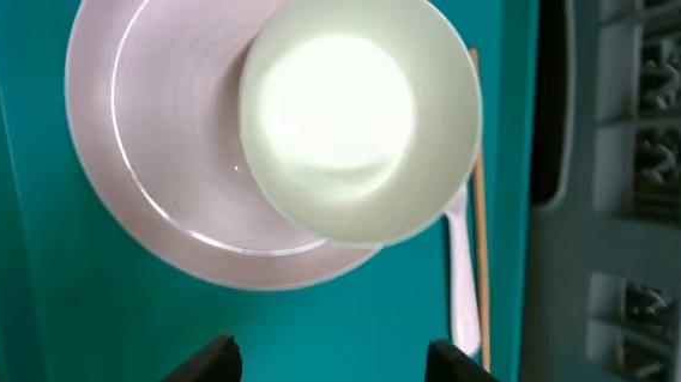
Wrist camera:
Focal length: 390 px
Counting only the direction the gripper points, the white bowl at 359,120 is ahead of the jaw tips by 15 cm.
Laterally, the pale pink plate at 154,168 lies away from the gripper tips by 9 cm left.
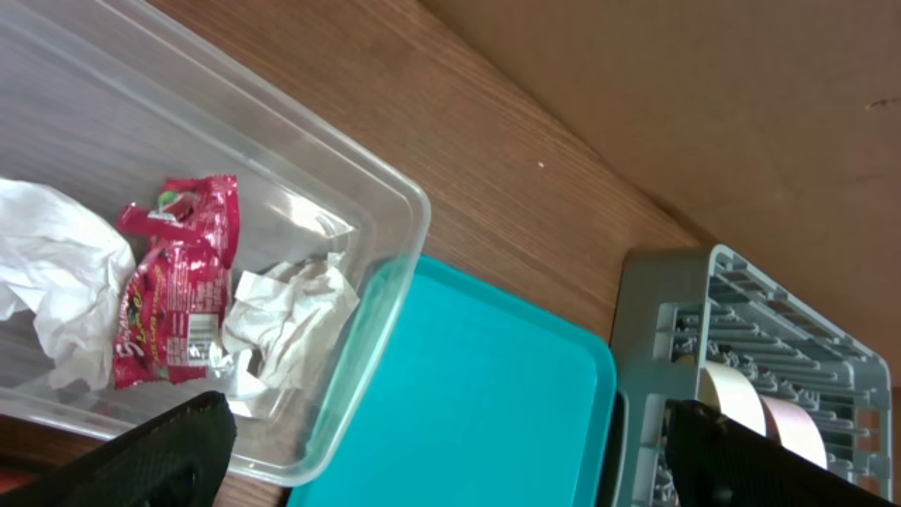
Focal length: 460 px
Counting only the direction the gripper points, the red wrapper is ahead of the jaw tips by 17 cm.
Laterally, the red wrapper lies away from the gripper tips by 17 cm left.
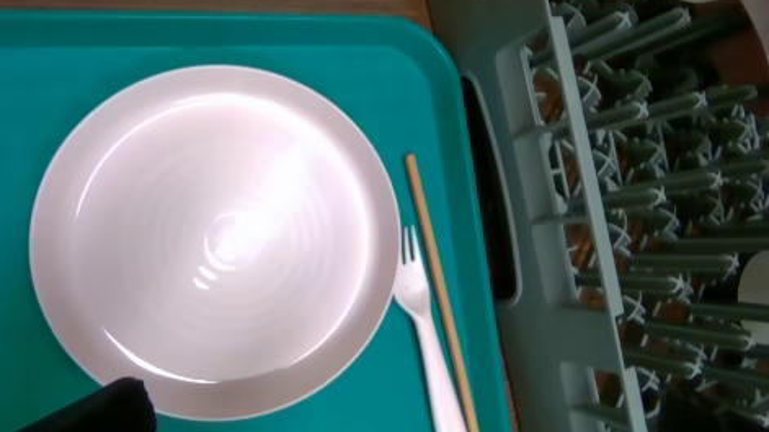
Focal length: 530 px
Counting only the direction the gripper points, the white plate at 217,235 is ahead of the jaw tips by 19 cm.
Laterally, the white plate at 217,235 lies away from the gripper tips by 10 cm left.
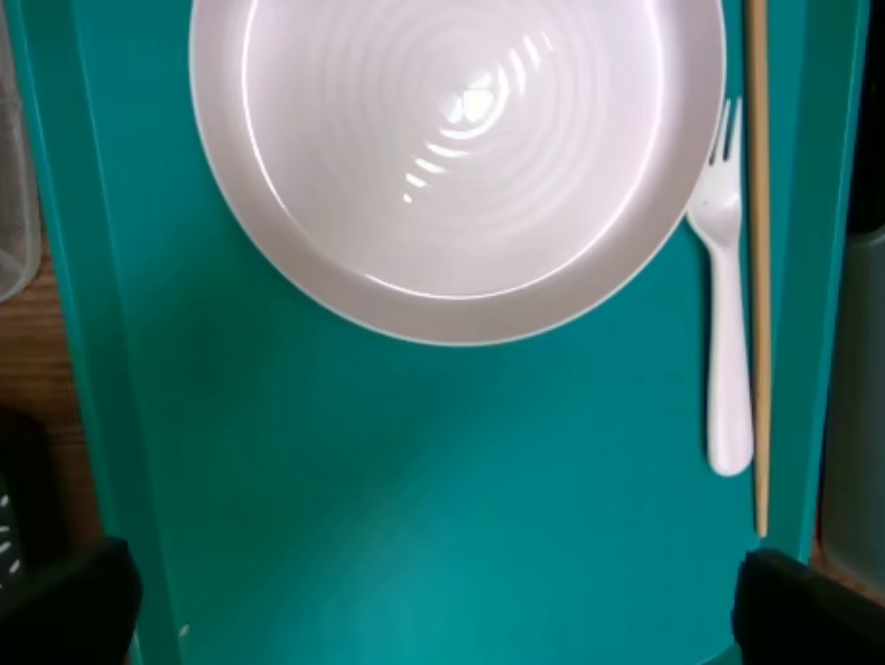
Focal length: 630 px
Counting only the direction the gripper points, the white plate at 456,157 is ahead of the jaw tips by 17 cm.
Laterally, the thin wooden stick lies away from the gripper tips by 13 cm right.
